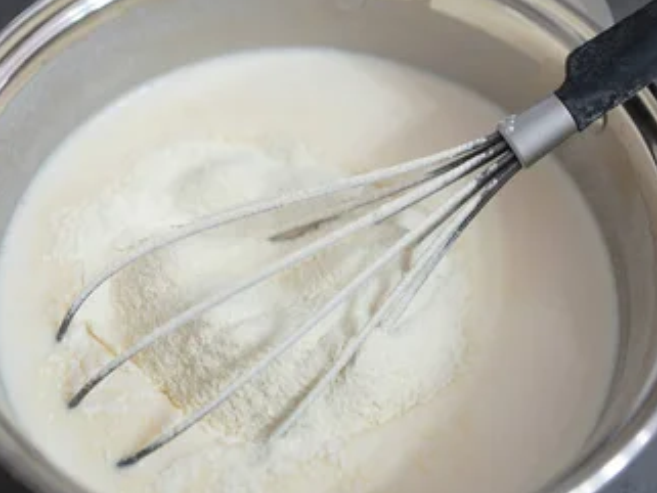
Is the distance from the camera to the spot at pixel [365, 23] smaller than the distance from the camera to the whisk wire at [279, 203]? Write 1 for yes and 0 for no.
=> 0
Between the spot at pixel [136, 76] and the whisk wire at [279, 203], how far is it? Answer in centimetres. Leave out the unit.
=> 10.7
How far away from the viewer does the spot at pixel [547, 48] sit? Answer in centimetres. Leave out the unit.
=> 53.4
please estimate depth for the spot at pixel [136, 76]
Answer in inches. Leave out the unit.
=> 22.5
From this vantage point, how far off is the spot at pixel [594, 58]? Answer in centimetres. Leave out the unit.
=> 47.6
